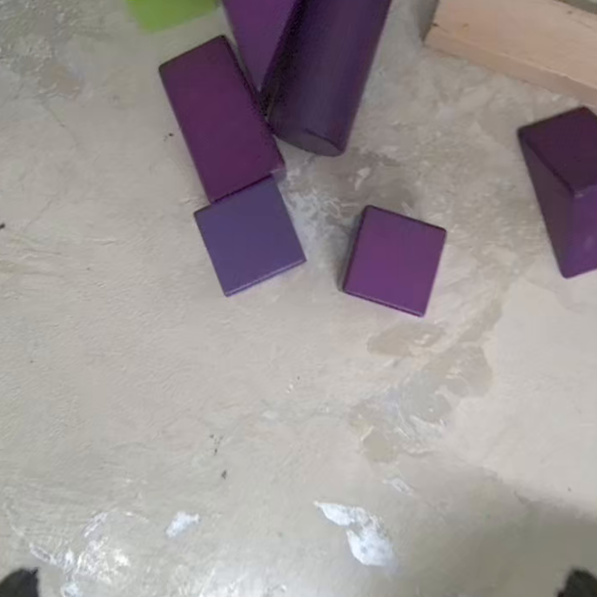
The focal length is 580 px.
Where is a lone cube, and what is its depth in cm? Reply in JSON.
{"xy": [392, 261], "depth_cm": 19.7}
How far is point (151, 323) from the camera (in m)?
0.227
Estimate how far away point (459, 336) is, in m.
0.226
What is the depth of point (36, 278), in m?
0.227
